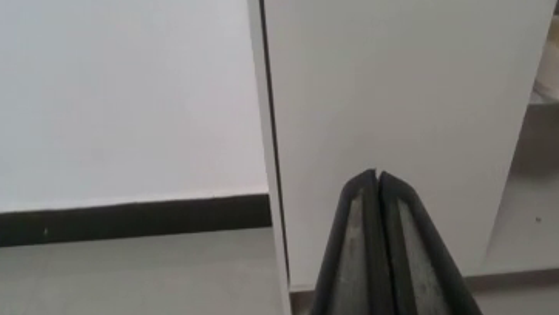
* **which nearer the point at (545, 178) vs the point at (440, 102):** The point at (440, 102).
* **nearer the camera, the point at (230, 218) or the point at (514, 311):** The point at (514, 311).
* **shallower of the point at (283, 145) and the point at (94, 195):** The point at (283, 145).
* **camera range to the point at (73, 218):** 92.4 cm.
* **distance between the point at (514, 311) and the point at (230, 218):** 52.4 cm.
